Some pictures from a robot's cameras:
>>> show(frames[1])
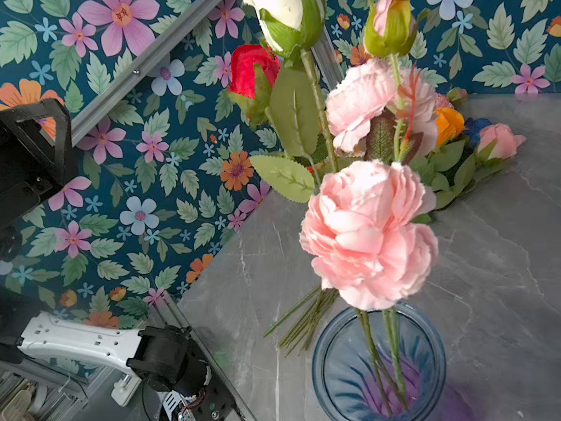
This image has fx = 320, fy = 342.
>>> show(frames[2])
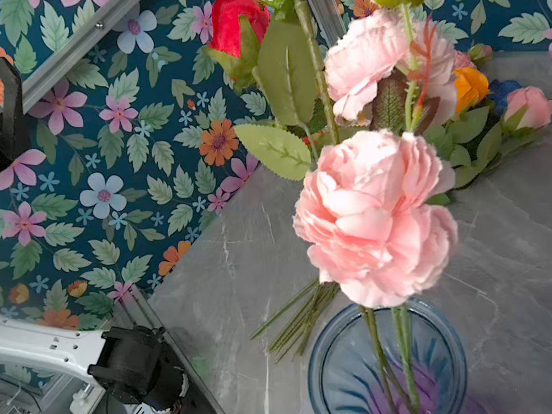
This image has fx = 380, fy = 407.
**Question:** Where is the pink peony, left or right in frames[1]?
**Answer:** right

